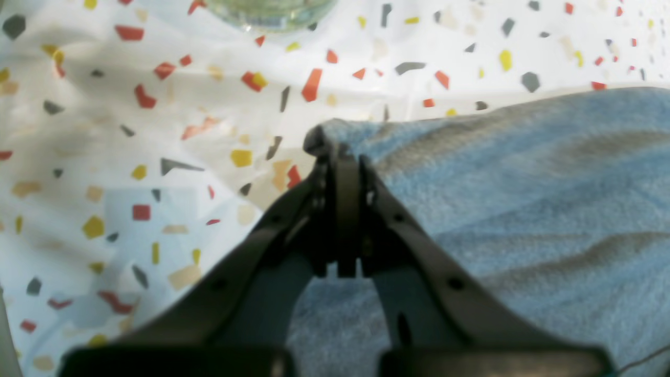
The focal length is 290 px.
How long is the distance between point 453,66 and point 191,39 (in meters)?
0.16

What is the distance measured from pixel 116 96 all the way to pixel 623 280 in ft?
1.13

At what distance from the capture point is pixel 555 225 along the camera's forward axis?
0.607 ft

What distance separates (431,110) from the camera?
18.7 centimetres

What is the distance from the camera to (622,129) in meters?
0.19

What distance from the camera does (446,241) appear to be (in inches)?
6.83

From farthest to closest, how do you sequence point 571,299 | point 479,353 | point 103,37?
1. point 571,299
2. point 103,37
3. point 479,353

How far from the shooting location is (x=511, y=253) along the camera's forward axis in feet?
0.59

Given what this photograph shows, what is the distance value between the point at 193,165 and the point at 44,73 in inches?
3.45

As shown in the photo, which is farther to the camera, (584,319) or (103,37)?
(584,319)

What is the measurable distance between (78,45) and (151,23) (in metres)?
0.04

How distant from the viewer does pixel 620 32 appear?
0.665 feet

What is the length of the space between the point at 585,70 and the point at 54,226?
0.36 meters

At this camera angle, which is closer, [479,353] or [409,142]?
[479,353]

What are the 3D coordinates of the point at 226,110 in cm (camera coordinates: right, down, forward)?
(-6.7, -4.8, 16.8)

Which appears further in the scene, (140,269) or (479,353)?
(140,269)

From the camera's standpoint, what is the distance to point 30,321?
6.32 inches

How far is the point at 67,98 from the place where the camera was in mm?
152

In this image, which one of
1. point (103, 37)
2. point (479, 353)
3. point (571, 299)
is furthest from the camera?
point (571, 299)

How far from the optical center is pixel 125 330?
0.560 feet

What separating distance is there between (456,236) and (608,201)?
113mm

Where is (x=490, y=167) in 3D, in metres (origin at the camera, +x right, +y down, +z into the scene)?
(0.091, -0.015, 0.173)

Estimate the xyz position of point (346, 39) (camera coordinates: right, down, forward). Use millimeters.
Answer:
(4, -94, 174)
